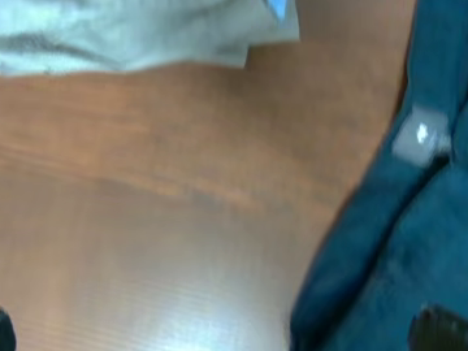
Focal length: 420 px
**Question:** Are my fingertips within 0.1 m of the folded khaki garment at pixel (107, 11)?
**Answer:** No.

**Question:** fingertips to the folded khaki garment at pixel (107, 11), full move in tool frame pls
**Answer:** 0.082 m left / 0.047 m up / 0.281 m forward.

